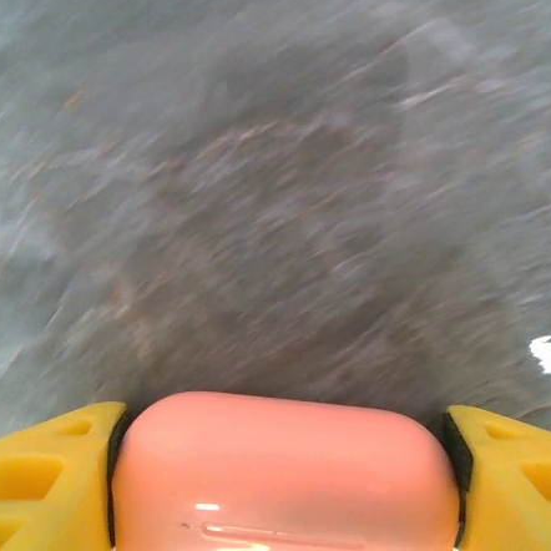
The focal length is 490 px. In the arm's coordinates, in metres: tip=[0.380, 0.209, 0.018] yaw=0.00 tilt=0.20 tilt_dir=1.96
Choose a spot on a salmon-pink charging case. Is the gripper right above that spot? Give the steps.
Salmon-pink charging case: pixel (287, 490)
Where the gripper would land: (293, 431)
Error right in the picture ~ 0.000 m
Error up in the picture ~ 0.003 m
Picture right, in the arm's axes = (cos(yaw), sin(yaw)) = (cos(0.00), sin(0.00)) = (1.000, 0.000)
Picture up, in the arm's axes = (-sin(yaw), cos(yaw)) = (0.000, 1.000)
Move = error right * picture right + error up * picture up = 0.000 * (1.000, 0.000) + 0.003 * (0.000, 1.000) = (0.000, 0.003) m
New position = tip + move = (0.380, 0.209) + (0.000, 0.003) = (0.380, 0.212) m
Length of the move = sqrt(0.000**2 + 0.003**2) = 0.003 m
Lined up (within 0.02 m)? 0.003 < 0.02, so yes
